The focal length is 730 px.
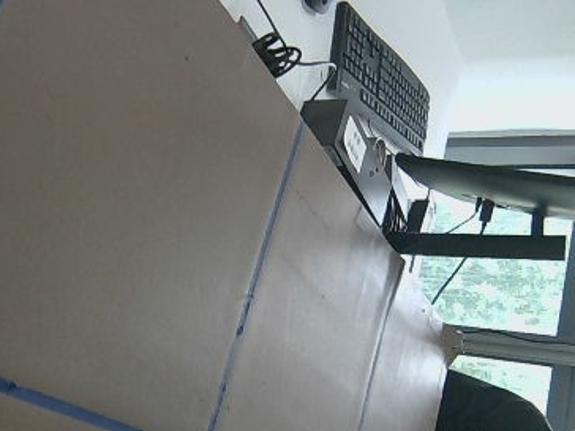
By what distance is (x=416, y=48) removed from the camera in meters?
1.485

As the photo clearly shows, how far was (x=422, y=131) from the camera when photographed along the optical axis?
1.492 m

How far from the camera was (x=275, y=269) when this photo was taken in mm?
821

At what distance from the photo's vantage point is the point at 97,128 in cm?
56.3

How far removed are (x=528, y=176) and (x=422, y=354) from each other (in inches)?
18.51

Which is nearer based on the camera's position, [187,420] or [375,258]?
[187,420]

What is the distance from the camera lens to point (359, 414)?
42.06 inches

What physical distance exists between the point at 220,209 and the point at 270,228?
105 mm

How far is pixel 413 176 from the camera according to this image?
1094mm

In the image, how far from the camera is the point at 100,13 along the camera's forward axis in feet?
1.844

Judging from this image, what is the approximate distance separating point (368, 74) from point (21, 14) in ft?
2.700

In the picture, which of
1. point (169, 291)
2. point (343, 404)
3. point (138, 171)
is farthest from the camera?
point (343, 404)

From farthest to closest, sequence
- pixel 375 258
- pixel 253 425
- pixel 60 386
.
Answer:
pixel 375 258
pixel 253 425
pixel 60 386

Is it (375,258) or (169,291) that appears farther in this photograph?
(375,258)

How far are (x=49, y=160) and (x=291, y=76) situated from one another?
0.561 m

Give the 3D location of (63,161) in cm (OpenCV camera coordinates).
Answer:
(-16.2, -3.9, 53.2)

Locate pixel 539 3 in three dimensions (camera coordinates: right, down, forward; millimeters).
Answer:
(762, -637, 2323)

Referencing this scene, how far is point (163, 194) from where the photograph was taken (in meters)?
0.637

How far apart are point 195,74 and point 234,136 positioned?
0.085 metres

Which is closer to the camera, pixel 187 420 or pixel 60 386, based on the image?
pixel 60 386

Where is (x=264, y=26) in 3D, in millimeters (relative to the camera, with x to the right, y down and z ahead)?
(-30, -238, 954)

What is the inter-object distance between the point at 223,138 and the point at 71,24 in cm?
21.2

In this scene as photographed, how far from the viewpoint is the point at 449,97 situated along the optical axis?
5.580 feet
